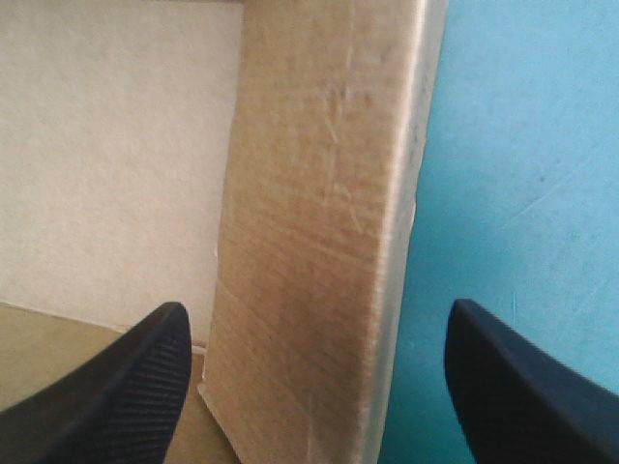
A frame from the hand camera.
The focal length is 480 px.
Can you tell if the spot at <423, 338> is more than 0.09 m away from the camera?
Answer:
yes
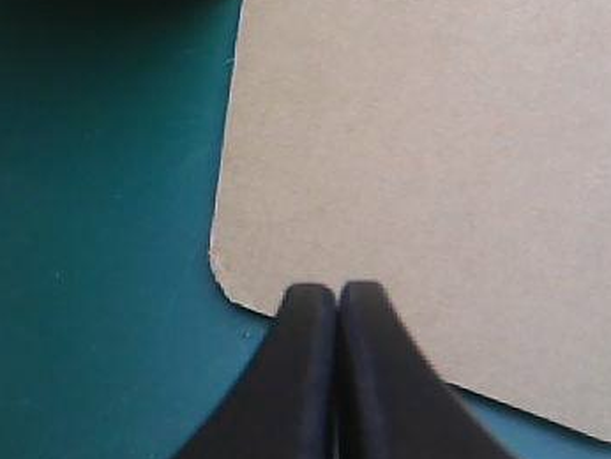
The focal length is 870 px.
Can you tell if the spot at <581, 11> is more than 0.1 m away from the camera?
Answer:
yes
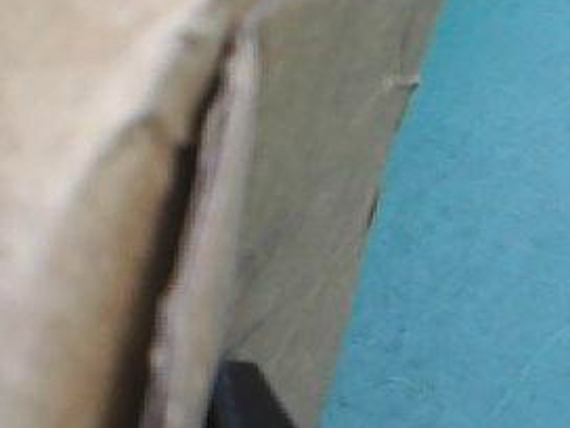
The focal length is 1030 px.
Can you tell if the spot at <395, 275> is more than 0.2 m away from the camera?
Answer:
yes
